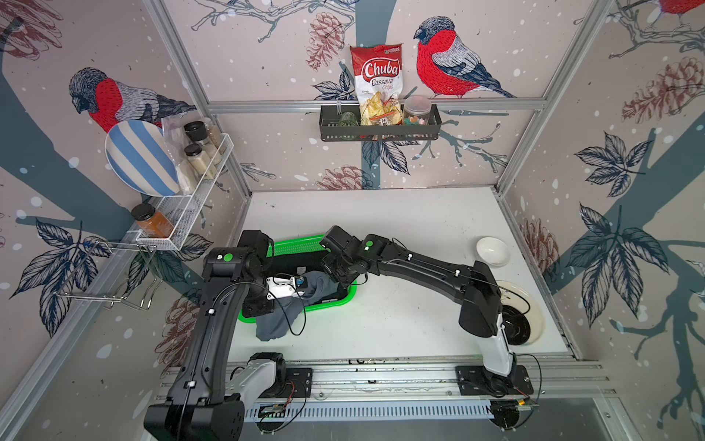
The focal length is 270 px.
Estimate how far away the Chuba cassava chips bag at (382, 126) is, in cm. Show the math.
Physical span ≈ 14.3 cm
Edge pixels: (361, 126), (402, 125)
Span in pixels = √((402 - 361)² + (126 - 125)²) = 41 px
Distance = focal length · physical span / span in pixels = 270 · 14.3 / 41 = 94.2 cm
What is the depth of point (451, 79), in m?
0.92
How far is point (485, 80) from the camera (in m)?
0.92
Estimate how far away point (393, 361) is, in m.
0.80
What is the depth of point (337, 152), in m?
1.16
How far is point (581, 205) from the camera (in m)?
0.82
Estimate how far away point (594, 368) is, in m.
0.78
